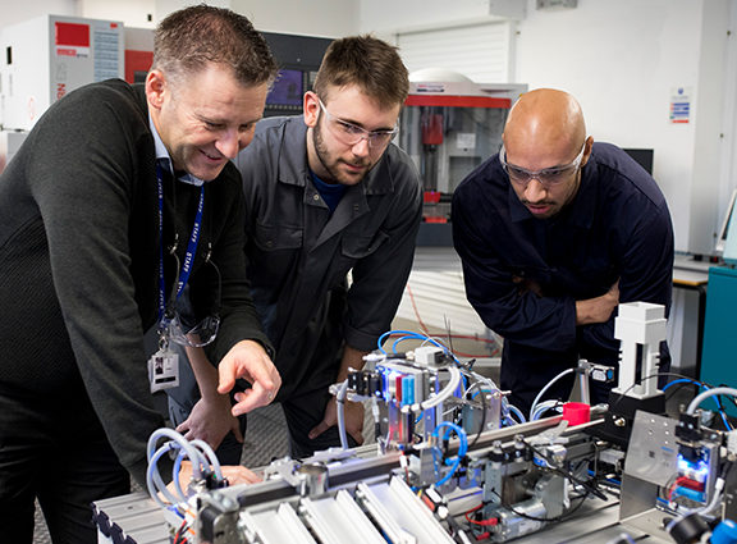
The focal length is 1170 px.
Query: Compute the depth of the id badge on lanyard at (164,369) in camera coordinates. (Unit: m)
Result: approx. 1.742 m
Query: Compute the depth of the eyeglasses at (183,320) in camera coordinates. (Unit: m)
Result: approx. 1.891 m
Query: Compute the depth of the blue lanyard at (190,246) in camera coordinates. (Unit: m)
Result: approx. 1.746 m
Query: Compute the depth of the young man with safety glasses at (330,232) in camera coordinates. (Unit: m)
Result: approx. 2.107 m
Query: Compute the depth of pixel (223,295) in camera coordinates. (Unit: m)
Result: approx. 1.843 m
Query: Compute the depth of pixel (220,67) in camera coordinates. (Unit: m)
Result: approx. 1.590 m
